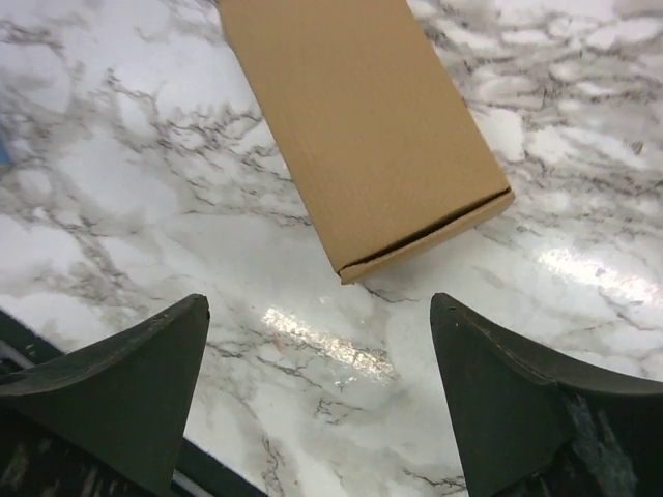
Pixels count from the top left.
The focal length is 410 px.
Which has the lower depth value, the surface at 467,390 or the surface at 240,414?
surface at 467,390

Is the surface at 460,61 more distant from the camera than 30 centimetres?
No.

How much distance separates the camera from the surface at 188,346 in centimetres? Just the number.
12.6

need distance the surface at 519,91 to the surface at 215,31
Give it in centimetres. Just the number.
21.4

